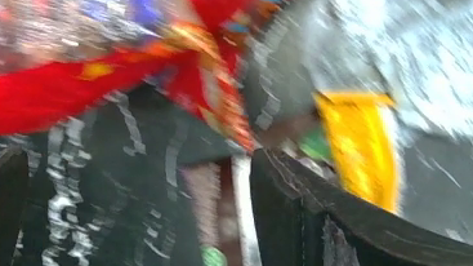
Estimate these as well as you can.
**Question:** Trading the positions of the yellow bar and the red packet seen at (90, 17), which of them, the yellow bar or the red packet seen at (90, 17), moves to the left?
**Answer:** the yellow bar

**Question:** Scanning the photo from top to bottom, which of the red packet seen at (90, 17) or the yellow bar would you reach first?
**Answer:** the red packet

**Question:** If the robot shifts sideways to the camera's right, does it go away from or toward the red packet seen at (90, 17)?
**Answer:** away from

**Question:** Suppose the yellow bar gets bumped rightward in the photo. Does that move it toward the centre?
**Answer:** no

